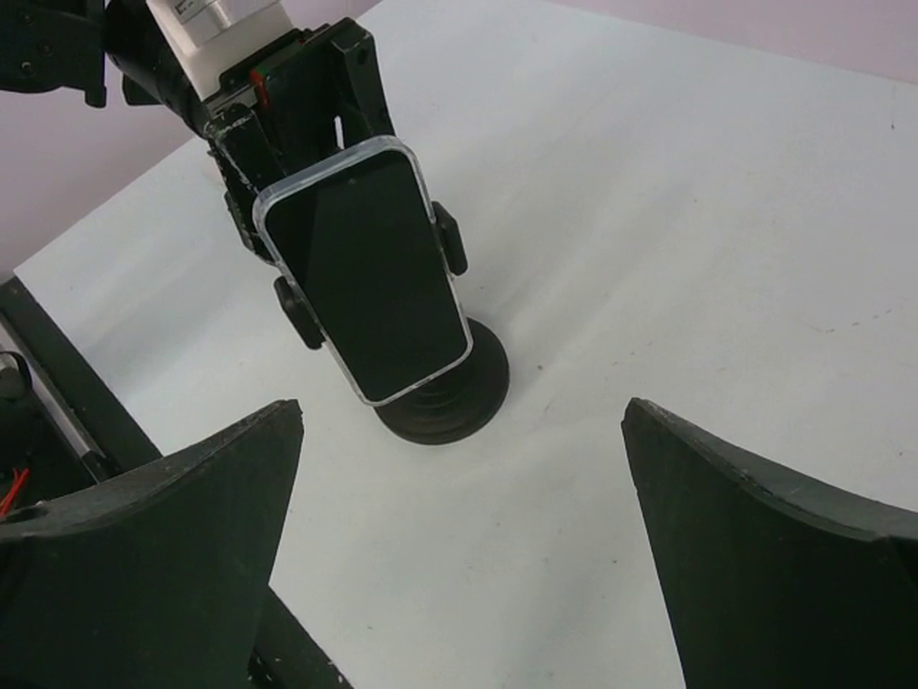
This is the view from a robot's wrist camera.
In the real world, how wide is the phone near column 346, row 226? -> 0.071 m
